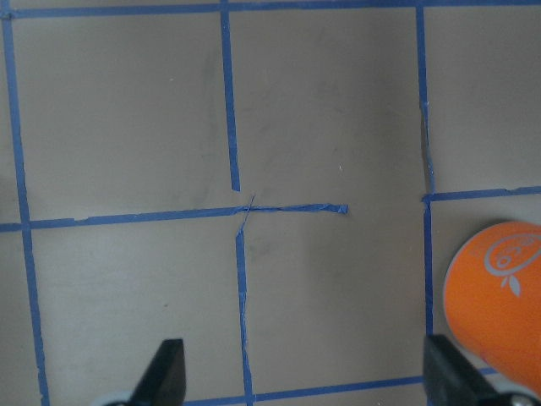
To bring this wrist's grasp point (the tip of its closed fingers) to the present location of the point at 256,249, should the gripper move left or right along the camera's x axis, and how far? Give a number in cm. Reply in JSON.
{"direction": "left", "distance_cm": 3.0}

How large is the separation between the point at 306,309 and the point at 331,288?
40 mm

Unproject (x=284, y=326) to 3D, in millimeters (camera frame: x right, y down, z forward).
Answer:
(16, 150, 485)

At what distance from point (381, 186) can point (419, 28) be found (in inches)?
7.83

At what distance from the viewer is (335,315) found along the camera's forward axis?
490mm

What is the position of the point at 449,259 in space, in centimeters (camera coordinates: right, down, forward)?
(22.6, 7.0, 50.0)

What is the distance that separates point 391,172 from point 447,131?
0.09 m

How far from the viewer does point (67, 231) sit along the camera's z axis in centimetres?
45.5

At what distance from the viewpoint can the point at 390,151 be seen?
48.5 centimetres

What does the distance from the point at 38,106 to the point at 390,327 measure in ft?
1.63

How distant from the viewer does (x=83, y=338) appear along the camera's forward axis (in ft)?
1.52

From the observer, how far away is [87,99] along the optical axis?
449mm

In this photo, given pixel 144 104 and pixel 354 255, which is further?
pixel 354 255

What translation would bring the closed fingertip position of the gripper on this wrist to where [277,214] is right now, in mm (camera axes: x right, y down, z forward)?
(-5, -46, 316)

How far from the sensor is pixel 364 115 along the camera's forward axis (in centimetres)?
47.9

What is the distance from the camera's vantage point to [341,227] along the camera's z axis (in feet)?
1.59

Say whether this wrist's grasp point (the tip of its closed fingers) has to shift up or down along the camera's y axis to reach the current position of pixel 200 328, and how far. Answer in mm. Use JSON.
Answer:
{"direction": "down", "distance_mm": 93}

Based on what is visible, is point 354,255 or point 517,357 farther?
point 354,255

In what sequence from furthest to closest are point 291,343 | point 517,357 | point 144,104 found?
point 291,343 > point 144,104 > point 517,357

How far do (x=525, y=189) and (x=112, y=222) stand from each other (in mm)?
517

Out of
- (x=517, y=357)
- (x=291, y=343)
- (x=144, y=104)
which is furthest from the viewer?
(x=291, y=343)

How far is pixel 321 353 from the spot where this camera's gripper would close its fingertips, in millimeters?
359

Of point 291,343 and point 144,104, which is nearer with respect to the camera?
point 144,104

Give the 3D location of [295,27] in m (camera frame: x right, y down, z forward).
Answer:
(0.028, -0.210, 0.466)

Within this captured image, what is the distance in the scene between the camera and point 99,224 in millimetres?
458

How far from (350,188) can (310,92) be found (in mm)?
125

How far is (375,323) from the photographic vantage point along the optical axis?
49.5cm
